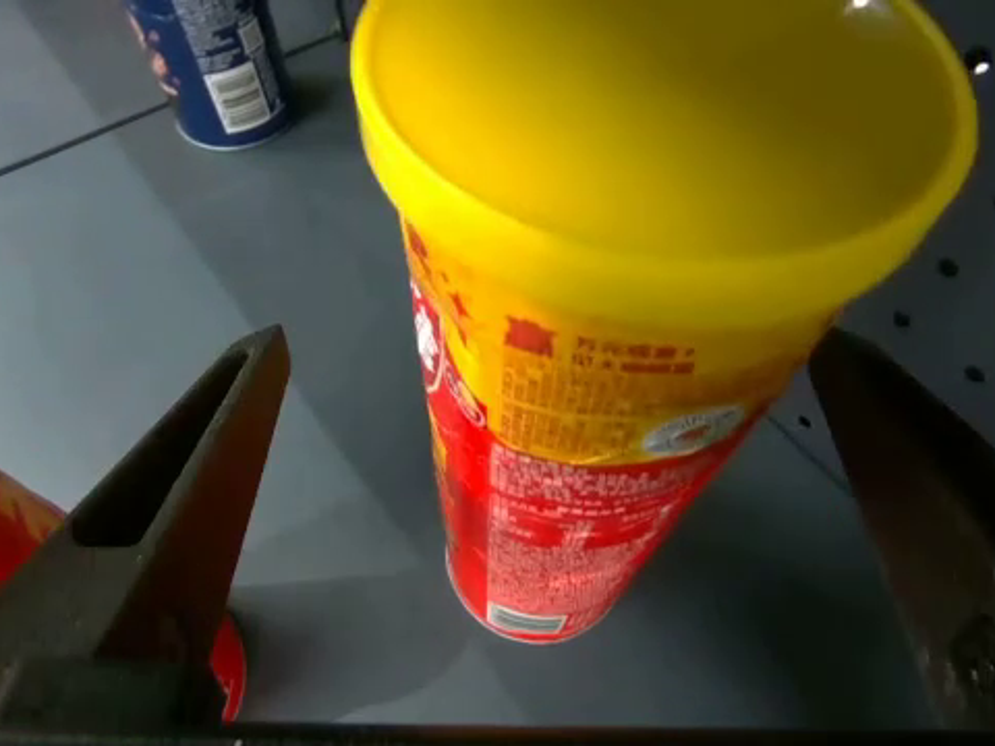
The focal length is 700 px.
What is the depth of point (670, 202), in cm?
7.2
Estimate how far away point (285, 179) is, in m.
0.379
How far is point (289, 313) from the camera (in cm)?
32.9
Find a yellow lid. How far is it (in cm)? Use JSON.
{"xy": [699, 148], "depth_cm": 7.6}
